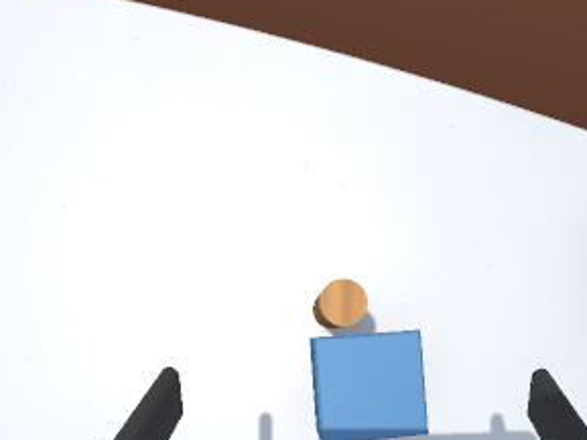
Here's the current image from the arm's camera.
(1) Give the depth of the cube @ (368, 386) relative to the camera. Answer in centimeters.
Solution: 25.1
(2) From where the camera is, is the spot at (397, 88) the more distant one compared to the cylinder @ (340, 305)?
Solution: Yes.
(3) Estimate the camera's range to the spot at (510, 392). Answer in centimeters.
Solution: 29.5
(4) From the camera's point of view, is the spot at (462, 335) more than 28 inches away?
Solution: No.
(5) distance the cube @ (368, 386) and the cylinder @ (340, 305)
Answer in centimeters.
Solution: 4.0
